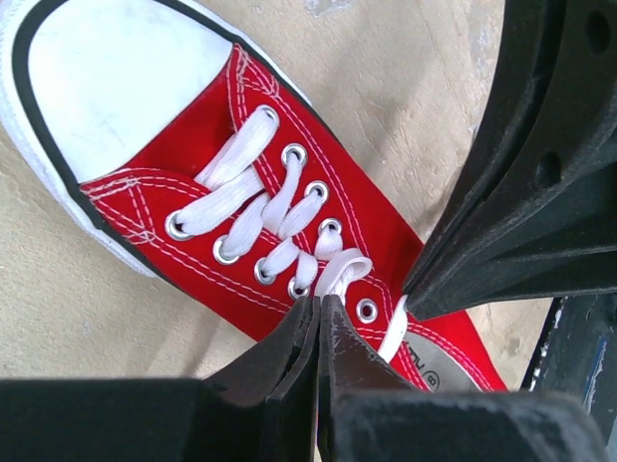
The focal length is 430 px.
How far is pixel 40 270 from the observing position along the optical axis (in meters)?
0.156

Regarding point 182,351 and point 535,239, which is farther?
point 182,351

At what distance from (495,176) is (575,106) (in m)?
0.034

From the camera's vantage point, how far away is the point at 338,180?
16.0 centimetres

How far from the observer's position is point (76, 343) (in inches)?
6.35

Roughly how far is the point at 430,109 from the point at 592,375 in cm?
24.2

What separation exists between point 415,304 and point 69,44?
130 millimetres

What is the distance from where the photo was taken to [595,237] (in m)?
0.119

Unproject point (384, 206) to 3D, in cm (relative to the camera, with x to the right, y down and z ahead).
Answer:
(3.1, -1.0, 17.2)

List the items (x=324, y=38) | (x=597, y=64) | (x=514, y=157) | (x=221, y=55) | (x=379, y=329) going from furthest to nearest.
(x=324, y=38) → (x=379, y=329) → (x=221, y=55) → (x=514, y=157) → (x=597, y=64)

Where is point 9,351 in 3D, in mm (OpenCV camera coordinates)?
(-101, 41, 153)

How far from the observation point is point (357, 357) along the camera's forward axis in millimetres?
87

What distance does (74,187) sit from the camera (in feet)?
0.403

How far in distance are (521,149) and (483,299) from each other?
6.0 centimetres

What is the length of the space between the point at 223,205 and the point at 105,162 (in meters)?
0.035

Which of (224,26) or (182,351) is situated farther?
(182,351)

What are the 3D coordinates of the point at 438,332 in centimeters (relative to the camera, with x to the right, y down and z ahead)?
(5.5, 4.3, 17.6)

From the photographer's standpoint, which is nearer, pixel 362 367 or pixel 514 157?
pixel 362 367

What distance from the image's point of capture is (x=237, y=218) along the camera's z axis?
0.468ft

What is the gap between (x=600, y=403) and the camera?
31.1cm

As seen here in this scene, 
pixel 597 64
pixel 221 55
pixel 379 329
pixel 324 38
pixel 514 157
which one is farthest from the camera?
pixel 324 38

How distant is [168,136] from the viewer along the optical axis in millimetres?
132

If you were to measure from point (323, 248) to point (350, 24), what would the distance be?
0.390 feet
